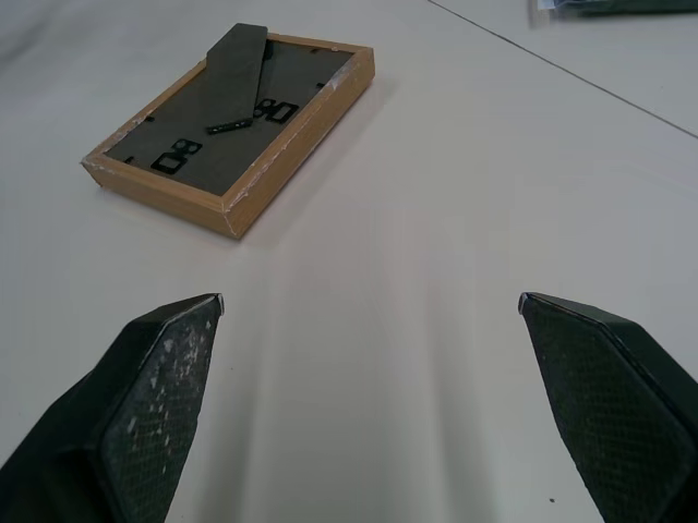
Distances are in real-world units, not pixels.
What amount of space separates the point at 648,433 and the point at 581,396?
1.7cm

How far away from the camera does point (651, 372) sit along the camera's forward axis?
63mm

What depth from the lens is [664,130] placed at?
8.76 inches

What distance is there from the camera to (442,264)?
194mm

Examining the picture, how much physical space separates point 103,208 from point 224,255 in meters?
0.095

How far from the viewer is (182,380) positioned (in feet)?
0.255

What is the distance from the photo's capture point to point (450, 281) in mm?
188

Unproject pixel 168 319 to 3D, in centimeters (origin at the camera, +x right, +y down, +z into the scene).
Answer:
(-3.1, 1.0, 7.5)

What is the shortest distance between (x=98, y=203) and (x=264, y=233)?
11.5 centimetres

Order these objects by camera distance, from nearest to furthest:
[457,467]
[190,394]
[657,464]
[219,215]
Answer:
1. [657,464]
2. [190,394]
3. [457,467]
4. [219,215]

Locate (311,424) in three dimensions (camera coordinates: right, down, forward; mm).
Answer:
(-12, 62, 162)

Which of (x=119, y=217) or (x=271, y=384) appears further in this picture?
(x=119, y=217)

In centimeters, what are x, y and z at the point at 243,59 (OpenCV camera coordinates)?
(-6.5, -13.2, 28.0)

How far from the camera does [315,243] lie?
0.702 ft

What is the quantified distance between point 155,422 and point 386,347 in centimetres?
11.8

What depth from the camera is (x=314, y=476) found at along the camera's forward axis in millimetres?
151

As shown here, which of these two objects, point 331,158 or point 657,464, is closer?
point 657,464

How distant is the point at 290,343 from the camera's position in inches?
7.22

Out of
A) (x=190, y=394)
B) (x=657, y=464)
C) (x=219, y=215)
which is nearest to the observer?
(x=657, y=464)

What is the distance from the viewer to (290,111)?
0.795 ft

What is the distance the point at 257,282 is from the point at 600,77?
235 mm

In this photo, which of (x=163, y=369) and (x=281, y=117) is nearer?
(x=163, y=369)

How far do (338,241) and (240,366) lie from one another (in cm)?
7.5
